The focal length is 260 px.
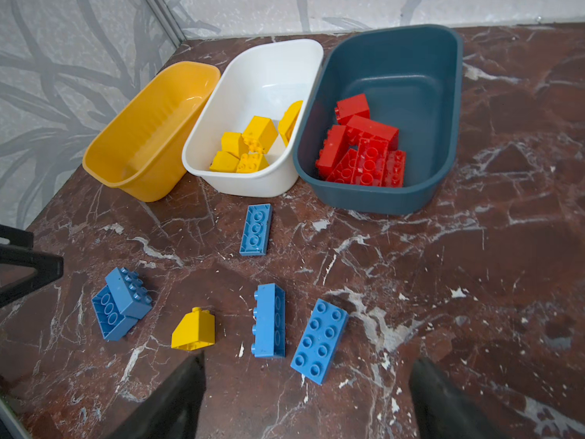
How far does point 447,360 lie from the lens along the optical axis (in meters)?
0.223

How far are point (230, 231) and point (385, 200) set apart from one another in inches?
8.18

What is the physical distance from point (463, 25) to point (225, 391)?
61.0cm

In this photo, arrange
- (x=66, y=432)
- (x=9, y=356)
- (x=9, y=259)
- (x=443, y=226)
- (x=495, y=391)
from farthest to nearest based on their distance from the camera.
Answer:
(x=9, y=356) > (x=66, y=432) > (x=443, y=226) > (x=495, y=391) > (x=9, y=259)

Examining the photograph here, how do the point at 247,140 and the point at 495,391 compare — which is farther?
the point at 247,140

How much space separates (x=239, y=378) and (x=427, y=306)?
199 mm

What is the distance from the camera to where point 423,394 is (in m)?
0.081

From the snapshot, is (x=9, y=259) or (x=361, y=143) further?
(x=361, y=143)

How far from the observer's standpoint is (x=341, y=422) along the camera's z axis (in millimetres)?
228

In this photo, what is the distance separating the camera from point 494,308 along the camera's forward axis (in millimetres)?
228

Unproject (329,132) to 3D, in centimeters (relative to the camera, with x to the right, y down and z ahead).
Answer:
(4.9, -10.8, 34.4)

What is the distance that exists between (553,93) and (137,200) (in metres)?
0.604

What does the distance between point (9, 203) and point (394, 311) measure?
73.3 cm

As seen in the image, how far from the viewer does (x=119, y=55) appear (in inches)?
25.41

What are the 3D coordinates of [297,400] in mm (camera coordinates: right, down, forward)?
(5, 158, 246)

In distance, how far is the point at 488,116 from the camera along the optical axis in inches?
12.44

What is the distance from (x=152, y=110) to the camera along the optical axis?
50.2cm

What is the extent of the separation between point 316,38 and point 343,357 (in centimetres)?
52.6

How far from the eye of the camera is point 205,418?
0.869 ft

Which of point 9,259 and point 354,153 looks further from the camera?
point 354,153

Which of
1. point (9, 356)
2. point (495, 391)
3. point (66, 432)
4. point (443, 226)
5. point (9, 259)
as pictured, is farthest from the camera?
point (9, 356)

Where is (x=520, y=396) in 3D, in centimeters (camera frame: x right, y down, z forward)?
(17.9, 13.0, 19.8)

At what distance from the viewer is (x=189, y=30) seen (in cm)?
70.9
